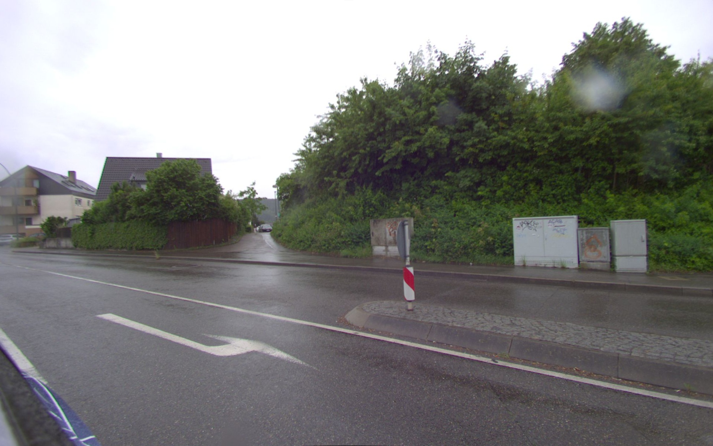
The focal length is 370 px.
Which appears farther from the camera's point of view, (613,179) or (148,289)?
(613,179)

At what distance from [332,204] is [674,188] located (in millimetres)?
15046

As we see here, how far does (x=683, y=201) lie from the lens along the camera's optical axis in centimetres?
1228

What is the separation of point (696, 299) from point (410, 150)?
34.8 ft

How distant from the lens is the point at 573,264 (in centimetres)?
1115

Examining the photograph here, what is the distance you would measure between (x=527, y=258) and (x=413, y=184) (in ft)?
20.5

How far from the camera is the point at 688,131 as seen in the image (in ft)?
41.7

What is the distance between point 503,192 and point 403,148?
4439mm

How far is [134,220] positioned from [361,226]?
15811 millimetres

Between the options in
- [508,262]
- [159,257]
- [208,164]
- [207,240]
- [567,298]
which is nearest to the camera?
[567,298]

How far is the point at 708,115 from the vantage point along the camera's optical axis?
1344cm

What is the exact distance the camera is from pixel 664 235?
37.1ft

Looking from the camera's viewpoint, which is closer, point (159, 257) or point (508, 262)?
point (508, 262)

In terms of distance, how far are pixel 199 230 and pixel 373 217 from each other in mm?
11949

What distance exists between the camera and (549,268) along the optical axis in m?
11.5

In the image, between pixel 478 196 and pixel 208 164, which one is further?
pixel 208 164

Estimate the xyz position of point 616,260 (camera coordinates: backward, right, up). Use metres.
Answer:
(-10.63, 7.62, -1.09)

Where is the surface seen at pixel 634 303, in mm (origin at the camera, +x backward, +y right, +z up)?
(-10337, 7912, -2201)

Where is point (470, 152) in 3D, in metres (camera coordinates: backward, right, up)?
(-15.29, 4.93, 2.79)

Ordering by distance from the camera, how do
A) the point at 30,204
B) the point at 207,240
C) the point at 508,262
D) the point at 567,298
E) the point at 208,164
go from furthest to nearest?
1. the point at 30,204
2. the point at 208,164
3. the point at 207,240
4. the point at 508,262
5. the point at 567,298

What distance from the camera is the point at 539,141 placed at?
45.5 ft

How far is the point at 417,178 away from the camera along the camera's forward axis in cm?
1833

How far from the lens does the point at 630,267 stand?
1041cm
